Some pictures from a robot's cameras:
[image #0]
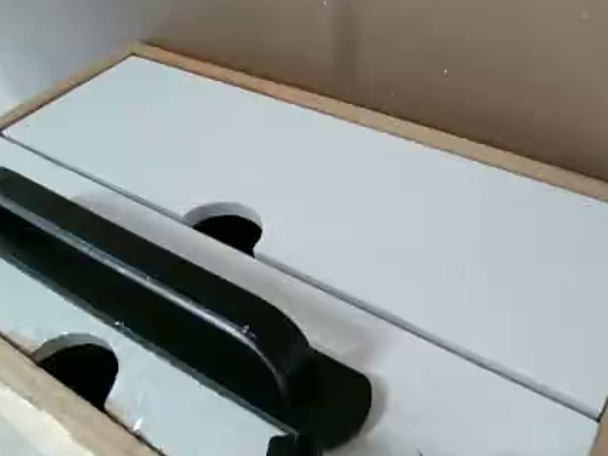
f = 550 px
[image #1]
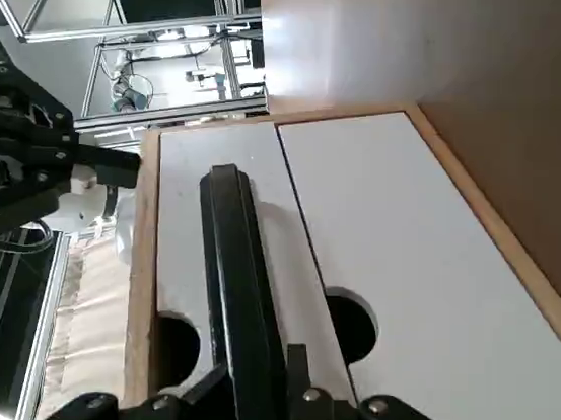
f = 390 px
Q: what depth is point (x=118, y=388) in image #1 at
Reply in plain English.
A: About 136.1 centimetres.
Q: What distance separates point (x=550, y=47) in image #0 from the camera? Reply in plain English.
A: It's about 21.9 centimetres away.
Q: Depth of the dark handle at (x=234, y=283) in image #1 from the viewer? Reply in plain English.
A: The dark handle at (x=234, y=283) in image #1 sits about 16.9 centimetres away.
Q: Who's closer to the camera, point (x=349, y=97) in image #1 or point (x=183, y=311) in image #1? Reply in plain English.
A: Going with point (x=183, y=311) in image #1.
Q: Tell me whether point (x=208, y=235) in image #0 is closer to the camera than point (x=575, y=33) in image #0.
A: nope
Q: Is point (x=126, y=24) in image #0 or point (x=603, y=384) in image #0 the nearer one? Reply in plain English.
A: Point (x=603, y=384) in image #0 sits closer.
